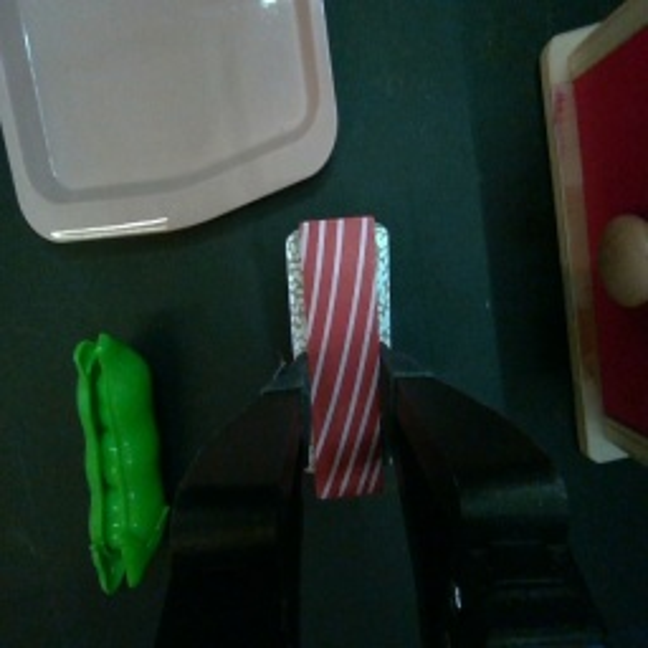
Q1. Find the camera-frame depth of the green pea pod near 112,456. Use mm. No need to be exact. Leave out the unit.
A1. 146

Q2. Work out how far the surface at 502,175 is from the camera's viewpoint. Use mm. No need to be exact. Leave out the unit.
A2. 162

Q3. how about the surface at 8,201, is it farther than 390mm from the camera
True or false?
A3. False

